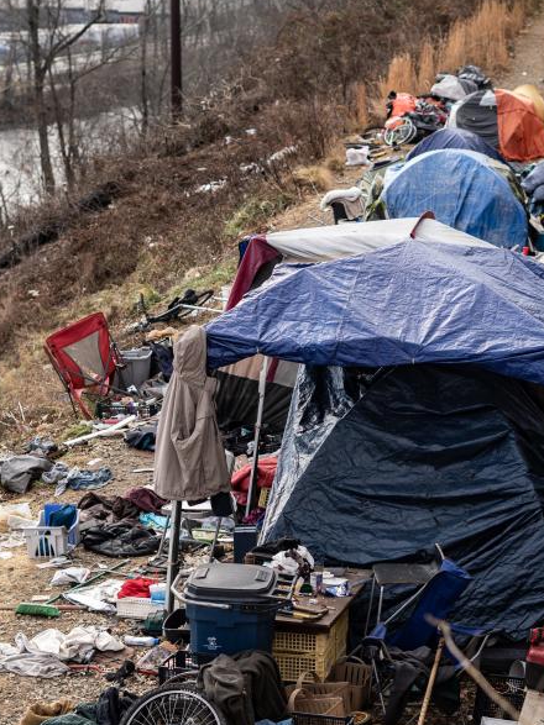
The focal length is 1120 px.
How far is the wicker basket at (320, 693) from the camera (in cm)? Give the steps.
Edge pixels: (289, 694), (351, 700)
Real size ≈ 32.6 cm
Size in the image = √((351 - 289)² + (700 - 694)²) = 62 px
Depth = focal length × real size / size in the image = 1120 × 32.6 / 62 = 588.9 cm
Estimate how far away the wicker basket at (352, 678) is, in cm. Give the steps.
Edge pixels: (351, 657), (351, 710)
Real size ≈ 29.4 cm
Size in the image = 710 - 657 = 53 px
Depth = focal length × real size / size in the image = 1120 × 29.4 / 53 = 621.3 cm
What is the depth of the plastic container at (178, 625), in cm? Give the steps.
Edge pixels: (179, 607), (180, 646)
Real size ≈ 23.3 cm
Size in the image = √((180 - 179)² + (646 - 607)²) = 39 px
Depth = focal length × real size / size in the image = 1120 × 23.3 / 39 = 669.1 cm
